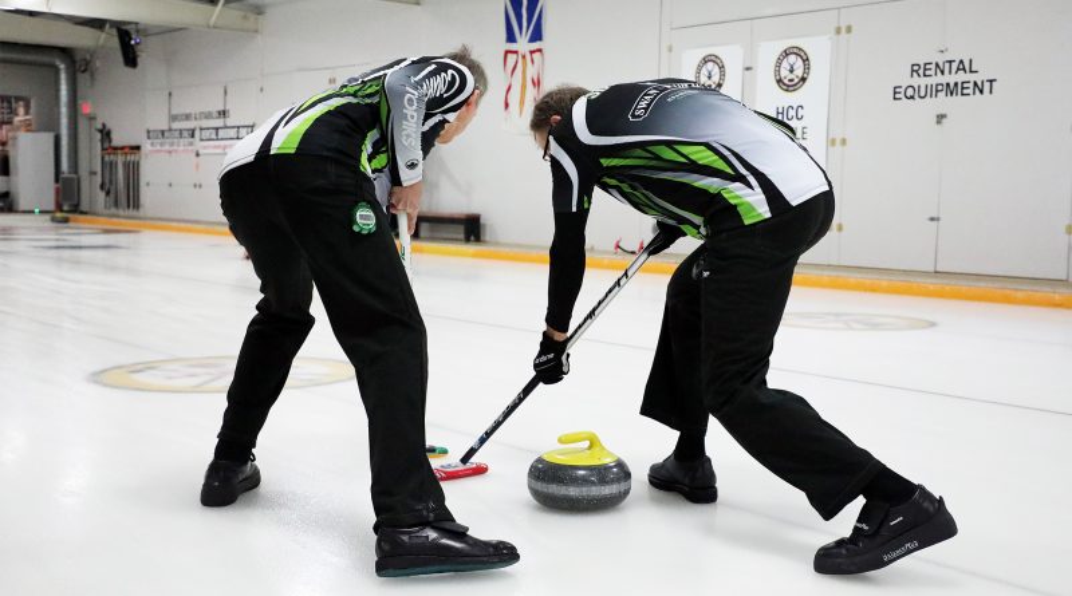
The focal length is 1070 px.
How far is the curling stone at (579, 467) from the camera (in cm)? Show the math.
Edges: (527, 473), (631, 473)
Physical size ≈ 25.2 cm
Size in the image = 631 − 527 = 104 px
Depth = focal length × physical size / size in the image = 1070 × 25.2 / 104 = 259.3 cm
